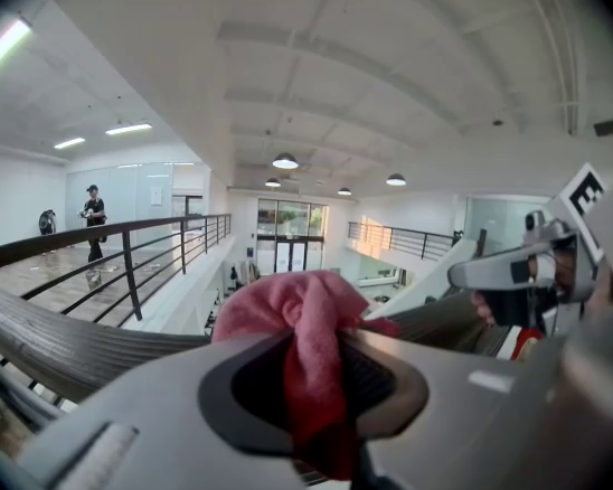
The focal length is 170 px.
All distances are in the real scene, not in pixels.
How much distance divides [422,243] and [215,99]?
6.414 m

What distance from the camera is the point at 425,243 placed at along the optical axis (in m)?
4.525

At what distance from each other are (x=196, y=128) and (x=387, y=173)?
5.975 metres

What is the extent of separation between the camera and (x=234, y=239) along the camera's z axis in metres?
6.179

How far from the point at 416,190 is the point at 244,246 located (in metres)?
6.975

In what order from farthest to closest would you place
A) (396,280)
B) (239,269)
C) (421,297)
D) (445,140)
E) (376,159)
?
1. (396,280)
2. (239,269)
3. (376,159)
4. (445,140)
5. (421,297)

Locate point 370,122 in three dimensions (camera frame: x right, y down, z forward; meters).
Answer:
(1.622, -3.075, 3.515)

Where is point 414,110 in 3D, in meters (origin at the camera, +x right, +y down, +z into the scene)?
(2.360, -2.929, 2.683)

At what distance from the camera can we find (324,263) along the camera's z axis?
8.753 metres

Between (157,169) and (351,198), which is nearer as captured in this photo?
(157,169)

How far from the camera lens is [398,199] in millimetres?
5622

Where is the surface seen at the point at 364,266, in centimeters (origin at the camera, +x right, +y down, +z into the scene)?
(337.4, 128.1, 951.9)

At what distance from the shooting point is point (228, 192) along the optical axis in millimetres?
6520

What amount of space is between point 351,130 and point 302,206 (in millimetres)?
4485

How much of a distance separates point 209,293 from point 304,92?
16.639ft

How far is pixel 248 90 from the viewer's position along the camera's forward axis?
8.450ft

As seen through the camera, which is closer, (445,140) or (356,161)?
(445,140)

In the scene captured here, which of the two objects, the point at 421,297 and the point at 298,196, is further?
the point at 298,196

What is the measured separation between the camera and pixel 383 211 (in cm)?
639.6

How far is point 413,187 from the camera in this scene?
4.703m

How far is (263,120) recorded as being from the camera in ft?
11.965

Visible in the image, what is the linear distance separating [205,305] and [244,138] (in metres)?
4.818

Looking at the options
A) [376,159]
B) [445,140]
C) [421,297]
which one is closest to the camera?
[421,297]
